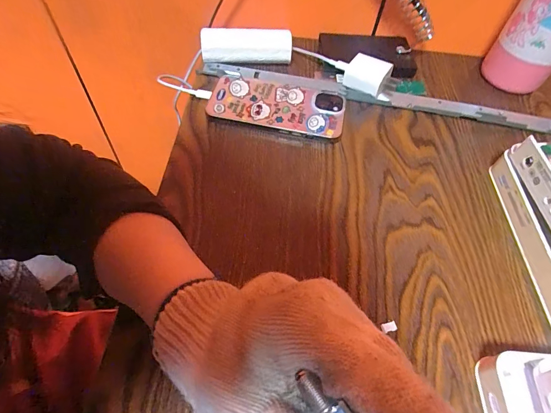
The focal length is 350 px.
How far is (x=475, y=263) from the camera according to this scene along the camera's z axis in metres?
0.290

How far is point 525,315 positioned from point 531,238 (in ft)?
0.218

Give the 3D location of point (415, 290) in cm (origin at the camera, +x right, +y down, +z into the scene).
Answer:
(11.1, 6.7, 27.5)

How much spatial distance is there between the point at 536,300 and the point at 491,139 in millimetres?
176

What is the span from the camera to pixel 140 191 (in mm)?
265

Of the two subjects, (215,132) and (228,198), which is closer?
(228,198)

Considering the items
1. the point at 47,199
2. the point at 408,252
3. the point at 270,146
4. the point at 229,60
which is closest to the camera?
the point at 47,199

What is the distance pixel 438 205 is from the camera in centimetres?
31.8

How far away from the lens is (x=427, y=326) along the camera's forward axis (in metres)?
0.261

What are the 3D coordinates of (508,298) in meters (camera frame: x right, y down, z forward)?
(0.185, 0.073, 0.275)

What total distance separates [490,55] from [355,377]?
1.444 feet

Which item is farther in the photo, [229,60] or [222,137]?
[229,60]

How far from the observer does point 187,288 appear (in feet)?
0.605

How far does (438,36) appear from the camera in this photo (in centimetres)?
44.6

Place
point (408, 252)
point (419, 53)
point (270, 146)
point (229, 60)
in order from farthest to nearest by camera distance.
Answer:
point (419, 53)
point (229, 60)
point (270, 146)
point (408, 252)

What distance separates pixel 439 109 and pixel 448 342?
250 mm

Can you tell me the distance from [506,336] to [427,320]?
0.194ft

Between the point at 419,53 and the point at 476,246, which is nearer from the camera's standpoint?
the point at 476,246

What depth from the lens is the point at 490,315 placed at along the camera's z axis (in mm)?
268

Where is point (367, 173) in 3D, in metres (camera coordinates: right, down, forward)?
(0.088, -0.032, 0.333)

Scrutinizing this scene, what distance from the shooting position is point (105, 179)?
0.255 meters

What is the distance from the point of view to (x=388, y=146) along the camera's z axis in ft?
1.157

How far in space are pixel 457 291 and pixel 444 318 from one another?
0.027 metres
